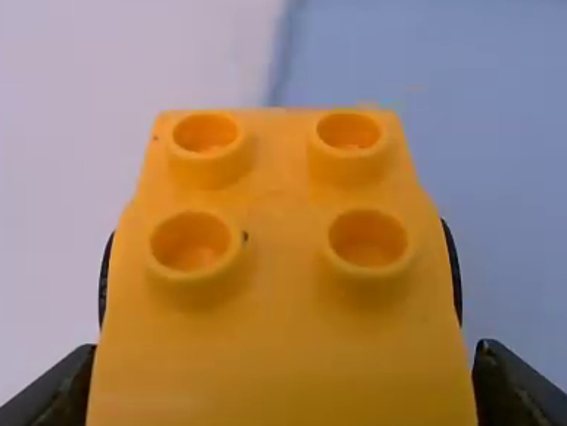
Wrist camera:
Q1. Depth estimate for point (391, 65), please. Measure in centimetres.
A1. Approx. 22.1 centimetres.

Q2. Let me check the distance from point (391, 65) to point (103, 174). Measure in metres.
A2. Approx. 0.116 metres.

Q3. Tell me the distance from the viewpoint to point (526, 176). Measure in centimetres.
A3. Approx. 20.6 centimetres.

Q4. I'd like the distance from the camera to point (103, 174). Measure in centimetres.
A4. Approx. 20.9 centimetres.

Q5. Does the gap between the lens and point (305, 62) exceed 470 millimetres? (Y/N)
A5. N.

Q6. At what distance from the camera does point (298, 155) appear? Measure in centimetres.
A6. Approx. 8.0 centimetres.

